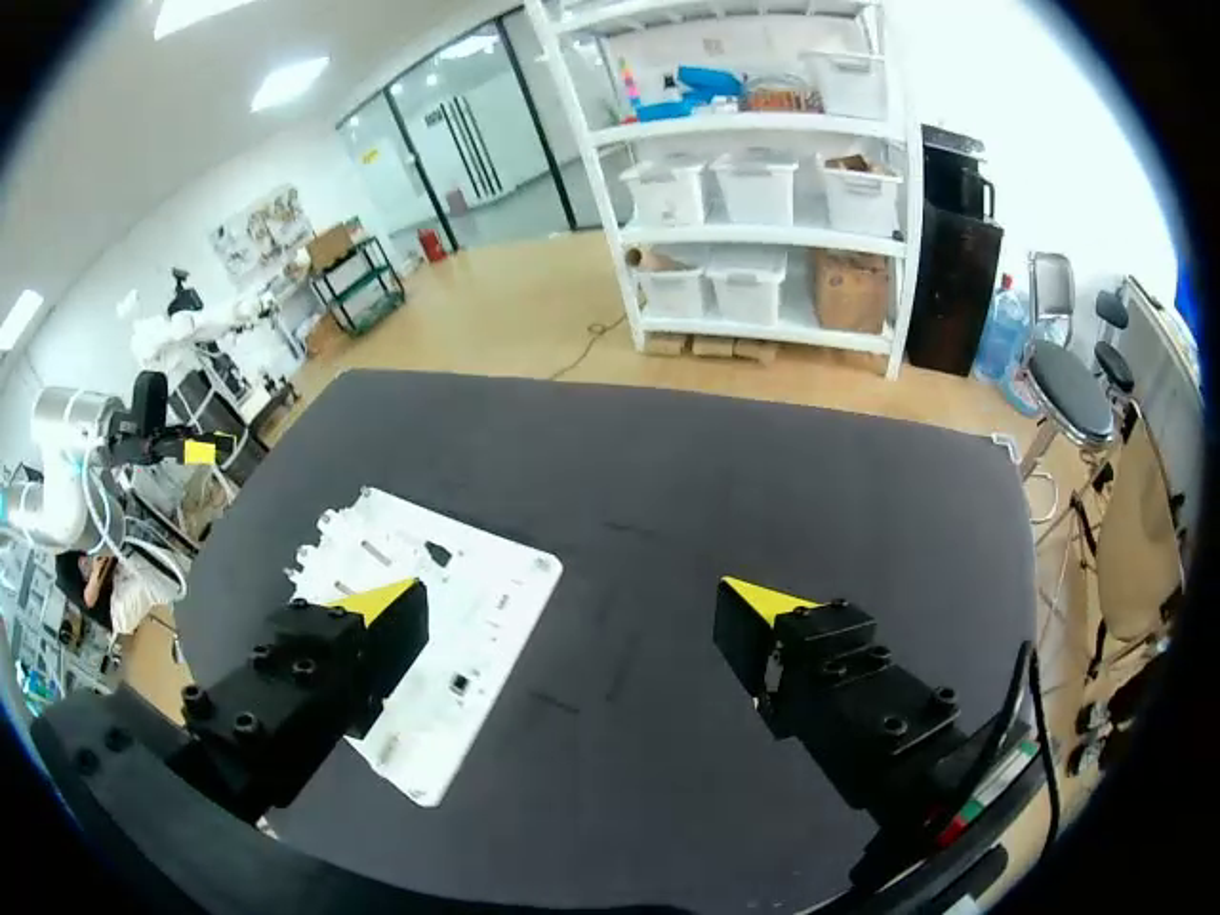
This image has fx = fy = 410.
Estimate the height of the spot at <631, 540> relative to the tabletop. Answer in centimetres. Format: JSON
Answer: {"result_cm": 0.0}
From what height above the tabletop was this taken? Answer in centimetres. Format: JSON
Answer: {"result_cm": 30.7}
